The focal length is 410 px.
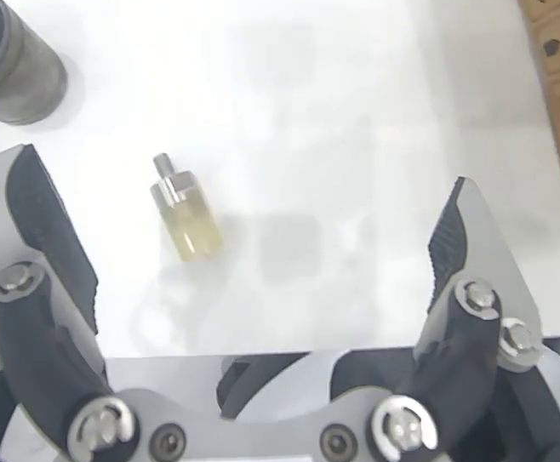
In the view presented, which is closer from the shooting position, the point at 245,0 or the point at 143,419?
the point at 143,419

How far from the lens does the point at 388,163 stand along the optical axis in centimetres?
25.3

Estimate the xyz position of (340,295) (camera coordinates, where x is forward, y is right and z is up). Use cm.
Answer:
(25.1, 3.6, -3.7)

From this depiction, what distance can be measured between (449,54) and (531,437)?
246 mm

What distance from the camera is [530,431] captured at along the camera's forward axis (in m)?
0.077

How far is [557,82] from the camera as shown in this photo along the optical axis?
0.252 meters

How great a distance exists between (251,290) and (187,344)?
0.151 ft

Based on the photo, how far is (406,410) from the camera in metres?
0.069

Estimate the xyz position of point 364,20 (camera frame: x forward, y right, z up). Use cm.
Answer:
(24.8, 5.6, 13.5)

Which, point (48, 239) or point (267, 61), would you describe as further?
point (267, 61)

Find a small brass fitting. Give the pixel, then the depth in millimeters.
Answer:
[185,218], 217 millimeters

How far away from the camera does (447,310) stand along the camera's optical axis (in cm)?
8.7

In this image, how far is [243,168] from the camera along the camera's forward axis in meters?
0.240

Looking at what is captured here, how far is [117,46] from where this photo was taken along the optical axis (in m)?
0.226

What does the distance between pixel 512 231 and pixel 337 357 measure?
0.390 m

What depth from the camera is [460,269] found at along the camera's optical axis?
0.324 feet

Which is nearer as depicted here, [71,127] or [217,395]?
[71,127]

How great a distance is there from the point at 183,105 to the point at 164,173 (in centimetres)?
4.5
